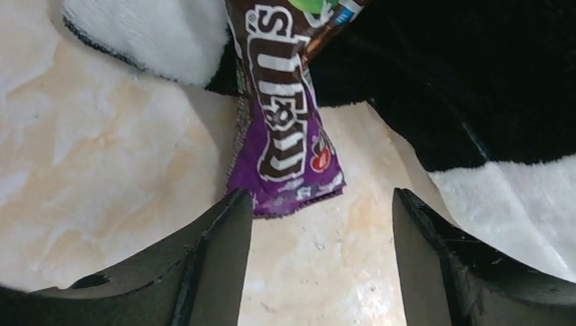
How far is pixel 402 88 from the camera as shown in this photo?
0.188m

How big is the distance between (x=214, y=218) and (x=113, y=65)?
0.086 m

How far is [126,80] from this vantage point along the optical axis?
17.1 cm

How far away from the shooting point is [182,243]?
0.329ft

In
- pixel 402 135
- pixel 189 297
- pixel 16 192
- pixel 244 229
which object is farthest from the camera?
pixel 402 135

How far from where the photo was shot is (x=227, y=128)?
7.55 inches

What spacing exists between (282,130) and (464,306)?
101 millimetres

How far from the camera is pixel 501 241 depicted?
21.4 cm

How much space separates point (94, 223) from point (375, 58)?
0.130m

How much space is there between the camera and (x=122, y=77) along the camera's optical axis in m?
0.170

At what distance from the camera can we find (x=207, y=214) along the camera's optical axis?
0.408 feet

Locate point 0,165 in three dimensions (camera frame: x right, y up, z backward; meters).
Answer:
(-0.100, -0.001, -0.158)

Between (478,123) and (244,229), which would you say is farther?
(478,123)

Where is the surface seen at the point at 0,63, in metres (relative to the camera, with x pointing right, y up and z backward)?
(-0.098, 0.034, -0.153)

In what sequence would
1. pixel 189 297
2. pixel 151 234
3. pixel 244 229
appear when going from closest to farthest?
pixel 189 297
pixel 244 229
pixel 151 234

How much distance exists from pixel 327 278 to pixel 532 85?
0.138 metres

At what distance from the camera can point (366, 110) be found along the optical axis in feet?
0.731

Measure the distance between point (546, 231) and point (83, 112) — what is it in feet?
0.666

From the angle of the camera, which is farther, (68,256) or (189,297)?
(68,256)

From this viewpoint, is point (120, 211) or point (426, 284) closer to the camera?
point (426, 284)

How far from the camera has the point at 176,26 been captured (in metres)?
0.157

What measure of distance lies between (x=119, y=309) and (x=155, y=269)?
0.097 feet

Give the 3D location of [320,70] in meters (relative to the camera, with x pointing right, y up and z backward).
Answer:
(0.014, 0.040, -0.186)
